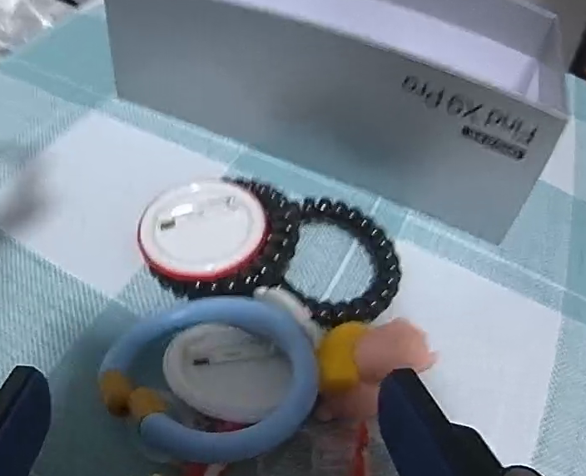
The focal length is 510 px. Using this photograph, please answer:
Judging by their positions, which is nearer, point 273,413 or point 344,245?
point 273,413

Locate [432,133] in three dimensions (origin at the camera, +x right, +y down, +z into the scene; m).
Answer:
(0.049, -0.035, 0.170)

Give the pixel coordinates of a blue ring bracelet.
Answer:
(136,349)

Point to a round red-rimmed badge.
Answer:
(206, 232)

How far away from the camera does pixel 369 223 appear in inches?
7.13

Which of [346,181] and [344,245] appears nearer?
[344,245]

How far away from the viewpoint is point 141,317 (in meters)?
0.154

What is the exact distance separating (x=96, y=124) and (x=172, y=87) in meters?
0.039

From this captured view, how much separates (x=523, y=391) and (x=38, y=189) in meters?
0.191

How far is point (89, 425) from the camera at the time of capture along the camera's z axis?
0.422 ft

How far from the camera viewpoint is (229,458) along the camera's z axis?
4.16 inches

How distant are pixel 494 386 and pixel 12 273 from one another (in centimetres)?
16.5

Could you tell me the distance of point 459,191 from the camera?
182 millimetres

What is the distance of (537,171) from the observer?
0.529ft

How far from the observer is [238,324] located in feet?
0.459

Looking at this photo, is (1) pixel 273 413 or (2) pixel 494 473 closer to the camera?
(2) pixel 494 473

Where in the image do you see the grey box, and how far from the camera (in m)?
[328, 57], 0.166 m

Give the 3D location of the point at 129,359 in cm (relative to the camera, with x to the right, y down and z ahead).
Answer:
(-4.5, 3.4, 13.5)

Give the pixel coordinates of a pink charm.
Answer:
[393,361]

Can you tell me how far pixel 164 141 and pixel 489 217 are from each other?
0.134 m

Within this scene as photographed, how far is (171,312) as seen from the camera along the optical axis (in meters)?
0.142
